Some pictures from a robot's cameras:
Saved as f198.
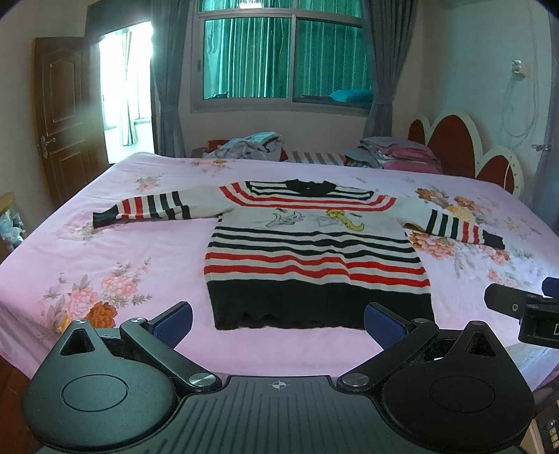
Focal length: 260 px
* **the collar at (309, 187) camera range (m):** 0.77
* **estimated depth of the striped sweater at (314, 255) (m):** 0.49
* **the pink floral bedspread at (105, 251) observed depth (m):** 0.45
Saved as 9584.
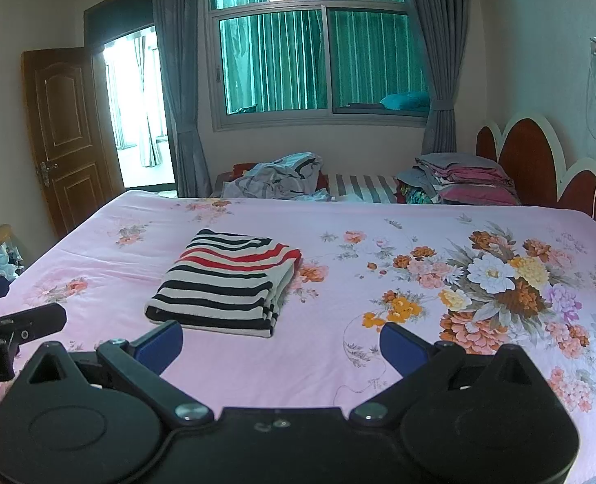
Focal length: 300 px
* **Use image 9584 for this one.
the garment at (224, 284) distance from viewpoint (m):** 0.50
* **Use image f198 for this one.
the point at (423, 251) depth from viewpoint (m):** 0.52
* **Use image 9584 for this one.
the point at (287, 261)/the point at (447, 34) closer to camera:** point at (287, 261)
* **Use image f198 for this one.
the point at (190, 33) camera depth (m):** 1.61
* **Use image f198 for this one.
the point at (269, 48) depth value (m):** 2.71
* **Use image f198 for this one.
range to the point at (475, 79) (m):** 1.15
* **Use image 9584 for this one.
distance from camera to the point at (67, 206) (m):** 1.92
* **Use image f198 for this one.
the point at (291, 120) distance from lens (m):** 2.10
